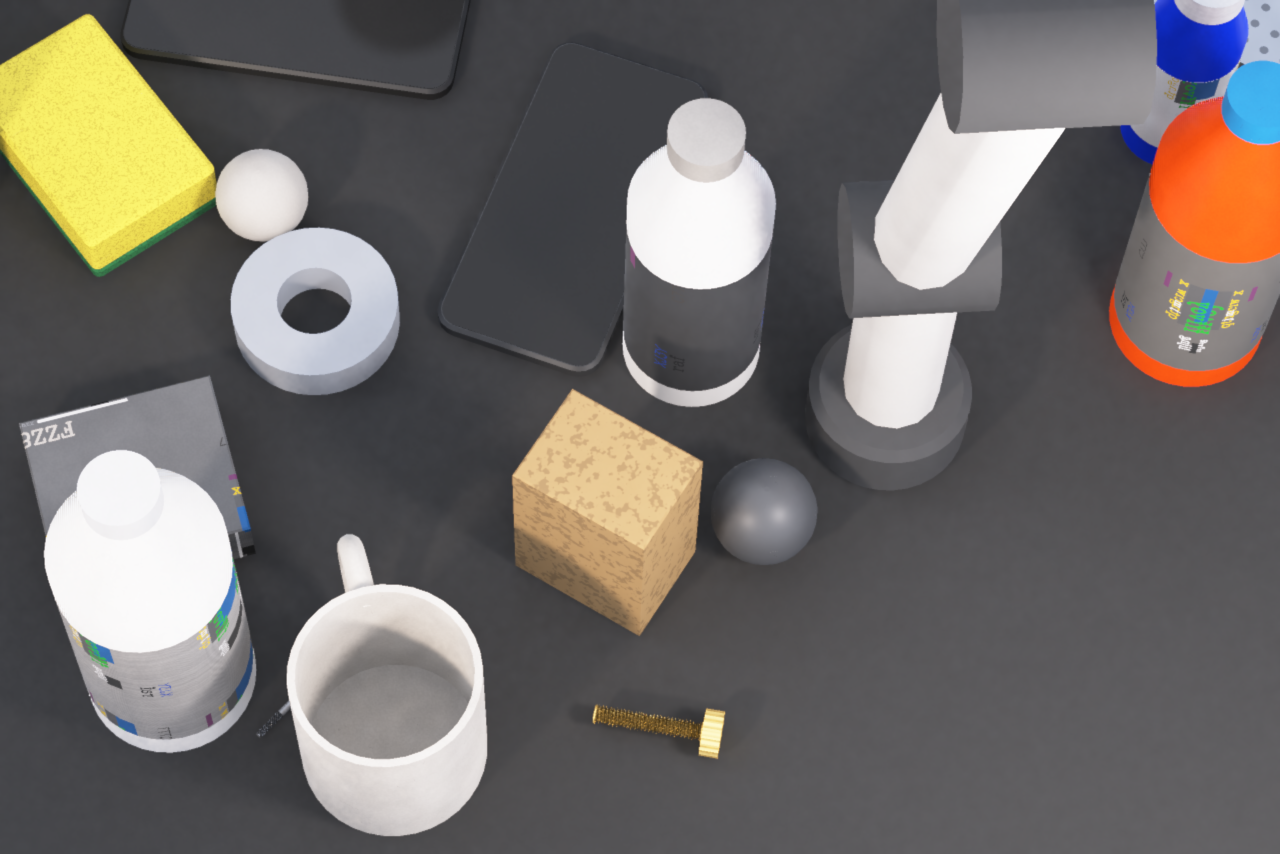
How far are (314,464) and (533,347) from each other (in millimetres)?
106

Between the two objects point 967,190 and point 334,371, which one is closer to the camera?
point 967,190

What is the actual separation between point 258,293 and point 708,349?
19.8 cm

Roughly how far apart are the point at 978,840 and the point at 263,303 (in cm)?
37.7

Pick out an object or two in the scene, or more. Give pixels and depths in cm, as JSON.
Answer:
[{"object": "box", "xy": [606, 511], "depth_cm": 131.1}]

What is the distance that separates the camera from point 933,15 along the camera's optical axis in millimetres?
1521

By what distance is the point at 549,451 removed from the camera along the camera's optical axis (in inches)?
52.05

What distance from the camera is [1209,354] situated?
1.41 metres

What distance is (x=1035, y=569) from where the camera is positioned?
1.40 meters

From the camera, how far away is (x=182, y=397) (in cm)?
140.0

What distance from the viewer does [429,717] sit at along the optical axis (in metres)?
1.36

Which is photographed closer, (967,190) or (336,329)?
(967,190)

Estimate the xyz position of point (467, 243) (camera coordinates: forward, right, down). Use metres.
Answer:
(1.456, -0.075, -0.080)

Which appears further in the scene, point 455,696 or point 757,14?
point 757,14

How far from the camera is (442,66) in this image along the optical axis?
1494 millimetres

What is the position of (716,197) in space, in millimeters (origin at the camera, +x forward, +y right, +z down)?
(1300, 30, -89)

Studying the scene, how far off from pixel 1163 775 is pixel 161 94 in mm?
532

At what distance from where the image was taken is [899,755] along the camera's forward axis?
136.6 centimetres
